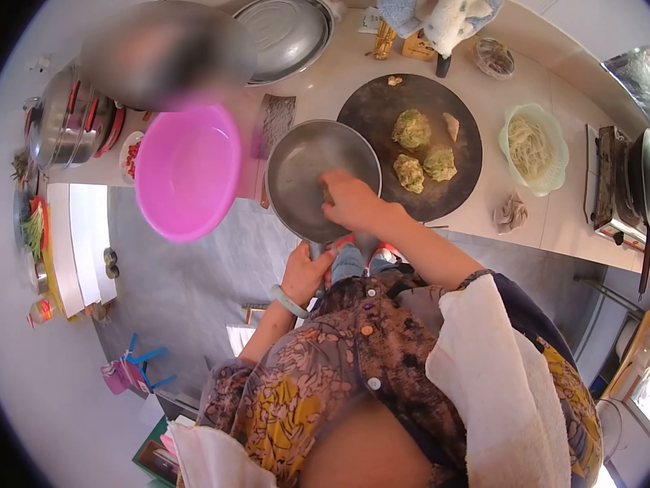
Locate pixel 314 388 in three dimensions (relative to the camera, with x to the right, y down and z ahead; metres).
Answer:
(-0.011, 0.128, 0.195)

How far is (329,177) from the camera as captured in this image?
1.349ft

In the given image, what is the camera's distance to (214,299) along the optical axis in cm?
142.9

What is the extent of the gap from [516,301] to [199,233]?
571 mm

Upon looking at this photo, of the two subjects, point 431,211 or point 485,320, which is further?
point 431,211

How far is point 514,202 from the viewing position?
0.479 m

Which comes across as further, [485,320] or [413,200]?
[413,200]

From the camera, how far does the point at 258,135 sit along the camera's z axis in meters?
0.554

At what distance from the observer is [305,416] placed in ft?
0.559

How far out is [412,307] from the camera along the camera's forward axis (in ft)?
0.792

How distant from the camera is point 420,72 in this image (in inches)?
18.93

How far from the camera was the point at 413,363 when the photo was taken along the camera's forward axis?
0.185 m

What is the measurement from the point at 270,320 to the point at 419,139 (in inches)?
16.79

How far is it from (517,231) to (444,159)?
0.292 meters

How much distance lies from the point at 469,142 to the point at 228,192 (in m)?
0.531

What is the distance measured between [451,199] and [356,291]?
0.302 metres

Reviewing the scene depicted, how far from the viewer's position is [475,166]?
46.0 centimetres

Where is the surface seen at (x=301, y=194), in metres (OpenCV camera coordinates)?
(-0.044, -0.093, 0.467)

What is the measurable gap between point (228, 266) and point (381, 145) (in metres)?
1.158

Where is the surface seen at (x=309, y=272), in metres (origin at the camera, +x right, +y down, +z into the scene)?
(-0.024, 0.044, 0.385)
